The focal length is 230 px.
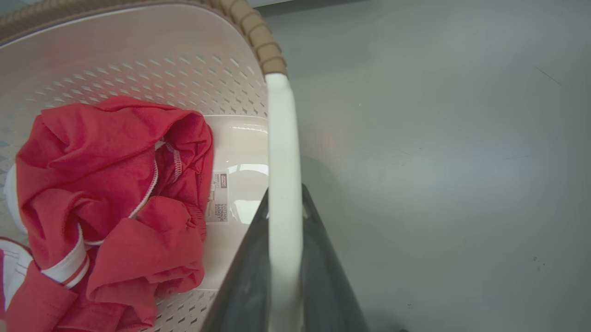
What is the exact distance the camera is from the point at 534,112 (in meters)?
0.294

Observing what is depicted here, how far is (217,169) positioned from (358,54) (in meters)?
0.247

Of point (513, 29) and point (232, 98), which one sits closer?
point (232, 98)

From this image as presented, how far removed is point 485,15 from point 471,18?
20 millimetres

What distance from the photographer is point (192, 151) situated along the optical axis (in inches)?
8.75

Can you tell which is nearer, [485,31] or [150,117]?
[150,117]

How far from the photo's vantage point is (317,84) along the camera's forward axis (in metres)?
0.347

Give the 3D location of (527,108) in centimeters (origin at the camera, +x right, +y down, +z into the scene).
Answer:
(32.2, -10.5, 29.8)

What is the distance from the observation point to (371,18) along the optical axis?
341 mm

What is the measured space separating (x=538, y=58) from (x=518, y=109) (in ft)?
0.277

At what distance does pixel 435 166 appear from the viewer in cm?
24.5

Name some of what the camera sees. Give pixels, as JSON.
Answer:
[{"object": "crumpled red garment", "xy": [115, 184]}, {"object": "small label", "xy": [220, 197]}]

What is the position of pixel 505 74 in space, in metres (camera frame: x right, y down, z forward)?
(0.306, -0.160, 0.313)

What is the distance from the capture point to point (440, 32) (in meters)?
0.338

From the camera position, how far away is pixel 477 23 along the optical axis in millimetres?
327

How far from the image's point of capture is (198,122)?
0.719 ft

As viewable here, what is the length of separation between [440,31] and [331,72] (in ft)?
0.609
